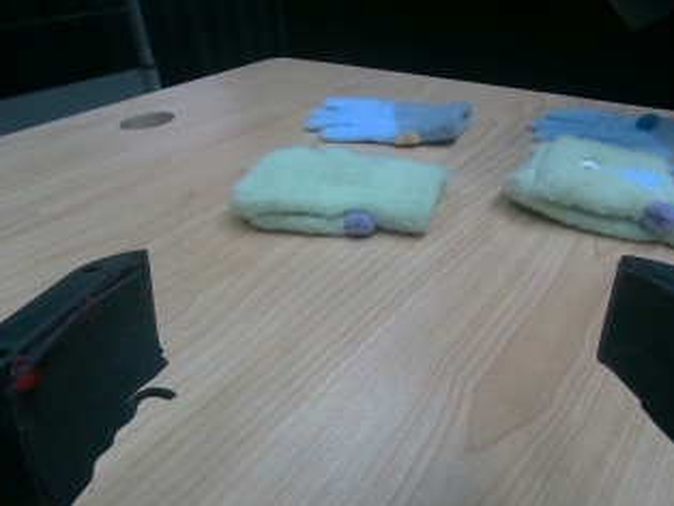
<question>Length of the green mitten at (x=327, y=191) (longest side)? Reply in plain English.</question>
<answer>108 mm.</answer>
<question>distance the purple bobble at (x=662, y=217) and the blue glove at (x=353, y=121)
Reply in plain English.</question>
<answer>approx 227 mm</answer>
